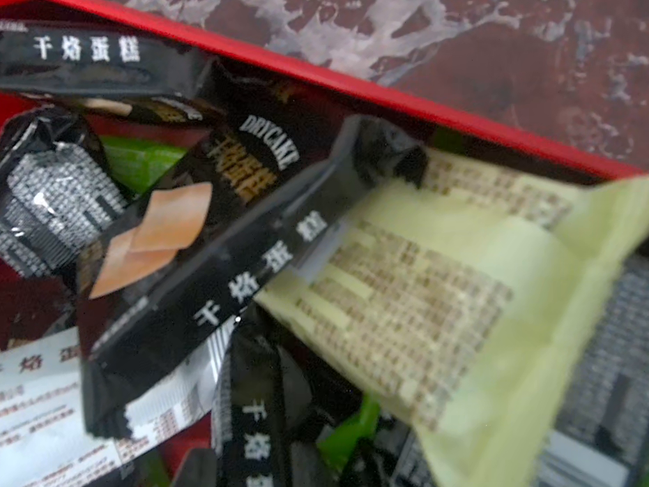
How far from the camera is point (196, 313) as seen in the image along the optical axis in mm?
86

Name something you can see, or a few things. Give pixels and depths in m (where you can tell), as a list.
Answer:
- black packet (254, 428)
- cookies (447, 297): 0.081 m

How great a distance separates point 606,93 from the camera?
0.446 feet

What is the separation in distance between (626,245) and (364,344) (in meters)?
0.041

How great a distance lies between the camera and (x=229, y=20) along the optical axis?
0.142 meters

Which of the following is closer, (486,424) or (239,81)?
(486,424)

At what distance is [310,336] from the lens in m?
0.096

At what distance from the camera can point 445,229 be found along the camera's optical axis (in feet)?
0.280

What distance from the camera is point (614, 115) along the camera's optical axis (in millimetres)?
137

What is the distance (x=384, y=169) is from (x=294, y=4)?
3.05 inches

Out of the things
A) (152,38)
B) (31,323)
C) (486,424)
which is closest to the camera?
(486,424)

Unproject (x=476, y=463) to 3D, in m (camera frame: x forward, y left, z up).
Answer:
(0.075, -0.021, -0.029)

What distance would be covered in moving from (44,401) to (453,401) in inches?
3.45

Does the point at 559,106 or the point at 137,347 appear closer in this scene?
the point at 137,347

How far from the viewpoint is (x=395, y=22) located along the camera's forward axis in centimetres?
13.8

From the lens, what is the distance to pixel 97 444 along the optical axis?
0.377ft

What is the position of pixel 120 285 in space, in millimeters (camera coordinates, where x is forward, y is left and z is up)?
(93, 43, -8)
